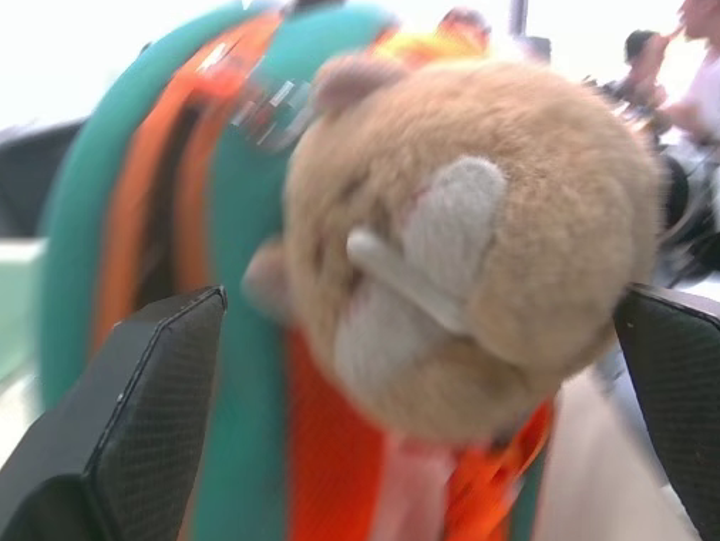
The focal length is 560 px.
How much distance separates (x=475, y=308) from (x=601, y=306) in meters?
0.020

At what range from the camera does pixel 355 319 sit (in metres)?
0.104

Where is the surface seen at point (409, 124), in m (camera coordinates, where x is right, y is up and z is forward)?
(0.008, 0.025, 0.097)

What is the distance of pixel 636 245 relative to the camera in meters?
0.088

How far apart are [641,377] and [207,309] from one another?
0.071m

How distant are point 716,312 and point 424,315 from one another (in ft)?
0.141

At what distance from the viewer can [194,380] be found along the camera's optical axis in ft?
0.275

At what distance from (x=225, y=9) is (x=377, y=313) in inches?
4.68

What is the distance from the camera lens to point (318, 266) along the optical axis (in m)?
0.108

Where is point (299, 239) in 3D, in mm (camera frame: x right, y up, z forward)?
(-12, 6, 110)

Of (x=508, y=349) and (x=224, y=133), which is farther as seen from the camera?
(x=224, y=133)

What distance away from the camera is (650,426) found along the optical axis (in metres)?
0.090

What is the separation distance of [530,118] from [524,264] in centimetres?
2.3

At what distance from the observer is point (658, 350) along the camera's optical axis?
0.087m

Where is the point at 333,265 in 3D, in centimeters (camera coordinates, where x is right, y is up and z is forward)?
(-0.5, 0.1, 10.5)

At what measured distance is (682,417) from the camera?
8.1 centimetres

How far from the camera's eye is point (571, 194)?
8.8cm

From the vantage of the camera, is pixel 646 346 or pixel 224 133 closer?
pixel 646 346

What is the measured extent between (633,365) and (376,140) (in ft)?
0.188

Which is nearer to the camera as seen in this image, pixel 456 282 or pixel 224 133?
pixel 456 282

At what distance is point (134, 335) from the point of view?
7.3 centimetres
